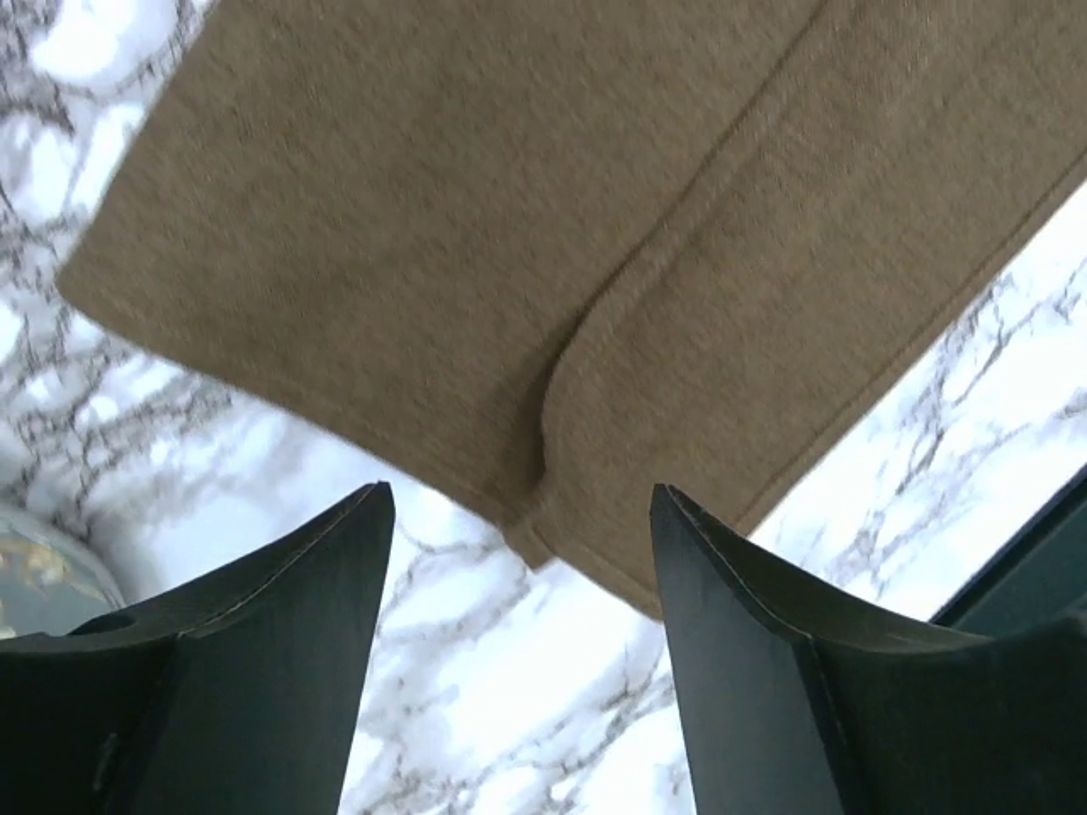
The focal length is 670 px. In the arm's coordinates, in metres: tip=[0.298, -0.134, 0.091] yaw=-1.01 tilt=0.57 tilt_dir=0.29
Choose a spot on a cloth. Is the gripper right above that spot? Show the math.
Cloth: pixel (571, 253)
Spot straight below the gripper: (490, 399)
Error right in the picture ≈ 0.026 m
Error up in the picture ≈ 0.047 m
Picture right, in the arm's axes = (cos(yaw), sin(yaw)) = (cos(-1.01), sin(-1.01)) = (0.532, -0.847)
Picture up, in the arm's axes = (-sin(yaw), cos(yaw)) = (0.847, 0.532)
Move = error right × picture right + error up × picture up = 0.026 × (0.532, -0.847) + 0.047 × (0.847, 0.532) = (0.054, 0.003) m
New position = tip + move = (0.298, -0.134) + (0.054, 0.003) = (0.352, -0.131) m
Length of the move = √(0.054² + 0.003²) = 0.054 m
Lined up (within 0.02 m)? 0.054 ≥ 0.02, so no
